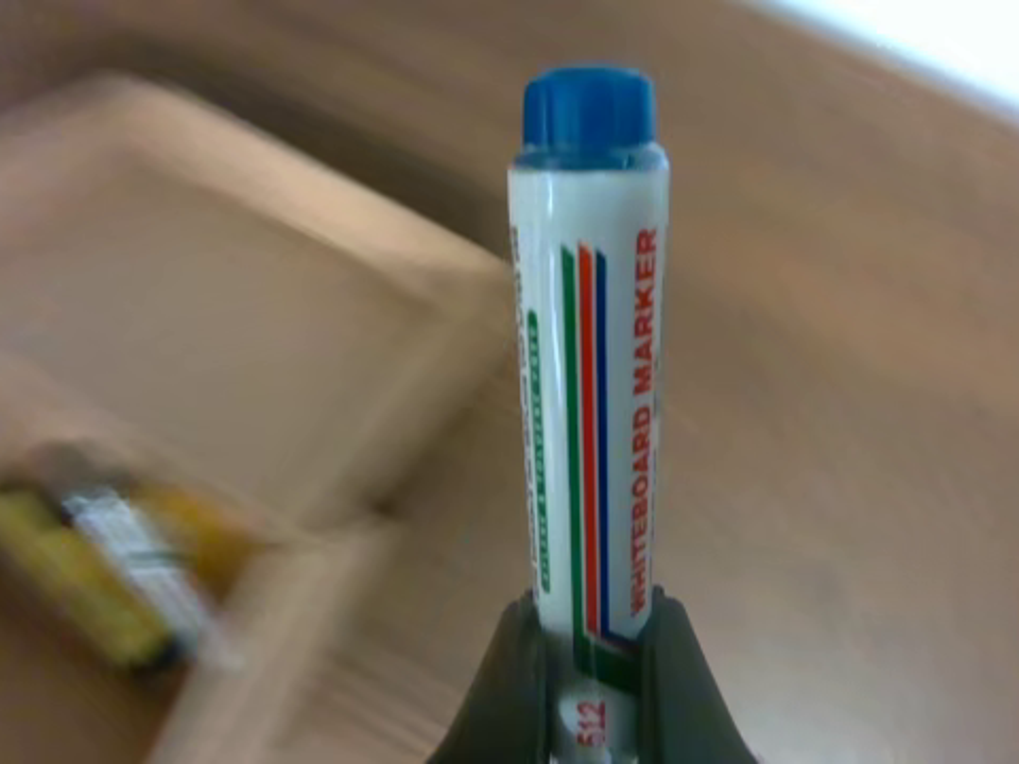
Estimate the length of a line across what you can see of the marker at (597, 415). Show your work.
True size ≈ 1.4 cm
Edge pixels: (525, 415), (659, 415)
Size in the image = 659 − 525 = 134 px
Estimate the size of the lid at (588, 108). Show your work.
True size ≈ 1.2 cm
Edge pixels: (525, 108), (652, 108)
Size in the image = 652 − 525 = 127 px
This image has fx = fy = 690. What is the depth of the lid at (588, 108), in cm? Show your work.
Depth = focal length × true size / size in the image = 690 × 1.2 / 127 = 6.5 cm
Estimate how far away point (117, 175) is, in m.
0.366
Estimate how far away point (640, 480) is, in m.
0.073
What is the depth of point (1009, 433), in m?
0.334
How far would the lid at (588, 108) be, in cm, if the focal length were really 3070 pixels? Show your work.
Depth = focal length × true size / size in the image = 3070 × 1.2 / 127 = 29.0 cm
